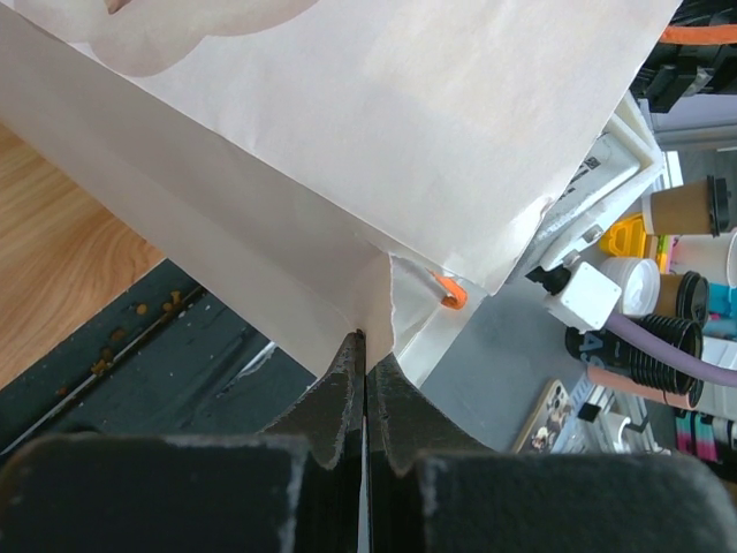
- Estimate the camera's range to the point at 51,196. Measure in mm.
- 276 mm
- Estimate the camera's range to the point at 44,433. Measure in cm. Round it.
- 29 cm
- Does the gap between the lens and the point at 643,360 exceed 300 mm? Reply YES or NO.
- YES
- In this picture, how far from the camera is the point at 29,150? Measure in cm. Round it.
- 27 cm
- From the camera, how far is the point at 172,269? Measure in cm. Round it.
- 34 cm
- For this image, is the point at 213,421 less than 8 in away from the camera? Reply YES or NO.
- NO
